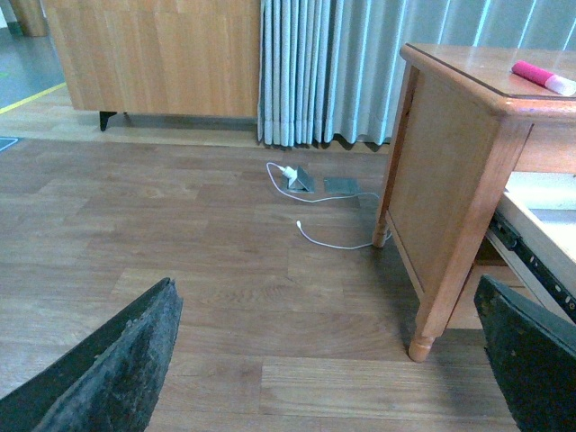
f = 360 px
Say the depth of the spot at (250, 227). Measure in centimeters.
108.9 centimeters

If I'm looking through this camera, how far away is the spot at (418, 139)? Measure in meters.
0.711 meters

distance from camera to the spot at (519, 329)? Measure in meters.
0.081 meters

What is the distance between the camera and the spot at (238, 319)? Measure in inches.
31.3 inches

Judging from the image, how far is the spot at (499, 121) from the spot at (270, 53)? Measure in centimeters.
113.7 centimeters

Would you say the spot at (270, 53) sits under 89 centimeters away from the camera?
No

